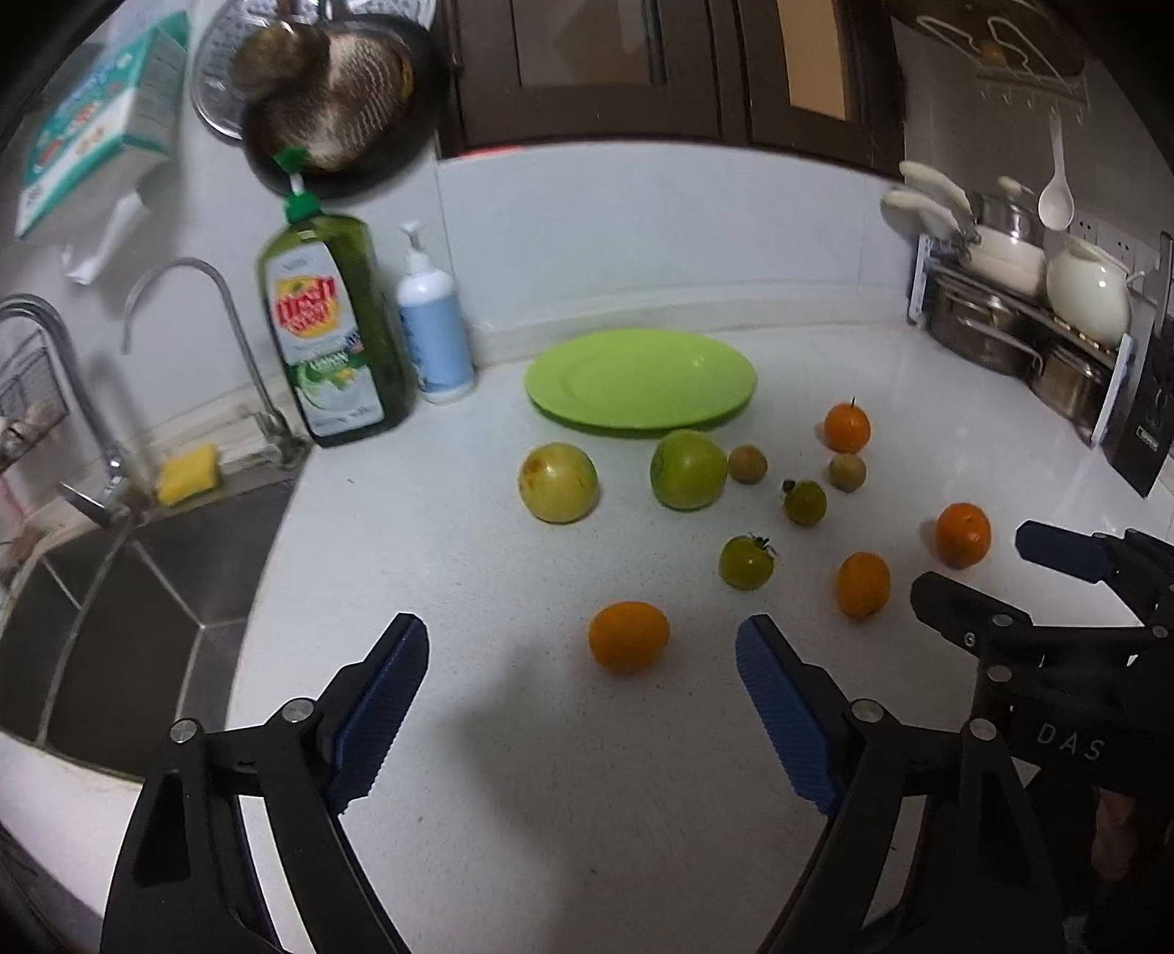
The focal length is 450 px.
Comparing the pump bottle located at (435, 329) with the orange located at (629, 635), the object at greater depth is the pump bottle.
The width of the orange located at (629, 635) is 3.8 centimetres.
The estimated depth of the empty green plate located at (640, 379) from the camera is 43.6 centimetres.
